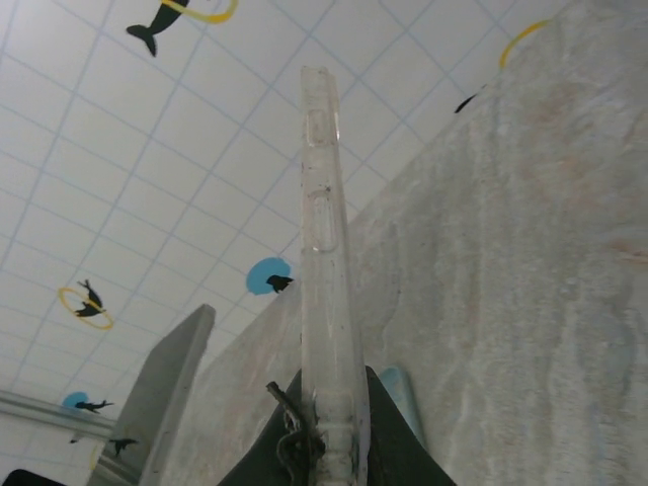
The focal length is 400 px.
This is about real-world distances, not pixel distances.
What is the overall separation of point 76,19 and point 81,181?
0.657 feet

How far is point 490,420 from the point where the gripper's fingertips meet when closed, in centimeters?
21.5

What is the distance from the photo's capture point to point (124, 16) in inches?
16.25

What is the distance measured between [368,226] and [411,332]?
0.190 m

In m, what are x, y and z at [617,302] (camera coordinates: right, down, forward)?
(0.172, 0.035, 0.234)

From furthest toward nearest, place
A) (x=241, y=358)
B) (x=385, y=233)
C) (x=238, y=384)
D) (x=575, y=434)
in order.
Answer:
(x=241, y=358), (x=238, y=384), (x=385, y=233), (x=575, y=434)

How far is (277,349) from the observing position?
55.8 cm

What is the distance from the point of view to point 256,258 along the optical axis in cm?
62.2

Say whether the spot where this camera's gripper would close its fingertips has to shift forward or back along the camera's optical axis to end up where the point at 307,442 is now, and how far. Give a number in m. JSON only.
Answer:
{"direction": "back", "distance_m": 0.028}

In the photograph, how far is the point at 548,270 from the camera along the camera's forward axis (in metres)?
0.280

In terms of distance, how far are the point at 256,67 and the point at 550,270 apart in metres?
0.369

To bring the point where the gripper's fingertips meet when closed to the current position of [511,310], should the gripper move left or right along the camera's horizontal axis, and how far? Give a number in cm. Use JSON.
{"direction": "right", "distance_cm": 13.2}

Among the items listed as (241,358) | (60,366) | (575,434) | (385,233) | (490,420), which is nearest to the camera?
(575,434)

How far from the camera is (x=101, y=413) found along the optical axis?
861 millimetres

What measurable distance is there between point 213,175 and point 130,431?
1.248 ft

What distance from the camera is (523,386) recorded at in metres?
0.255

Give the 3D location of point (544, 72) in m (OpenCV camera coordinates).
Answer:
(0.211, -0.167, 0.383)

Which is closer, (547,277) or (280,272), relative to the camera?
(547,277)

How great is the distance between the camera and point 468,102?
0.464 m

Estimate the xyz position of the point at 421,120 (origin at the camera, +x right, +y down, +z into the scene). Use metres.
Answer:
(0.119, -0.156, 0.503)

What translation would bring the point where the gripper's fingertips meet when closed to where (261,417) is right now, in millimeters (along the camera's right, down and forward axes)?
(-87, 188, 411)

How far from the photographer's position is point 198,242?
59.7 centimetres

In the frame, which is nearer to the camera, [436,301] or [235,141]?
[436,301]

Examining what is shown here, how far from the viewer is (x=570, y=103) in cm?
33.6

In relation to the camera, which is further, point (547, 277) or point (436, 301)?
point (436, 301)

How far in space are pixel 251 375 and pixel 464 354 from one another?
1.223 ft

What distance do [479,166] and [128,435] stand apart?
364mm
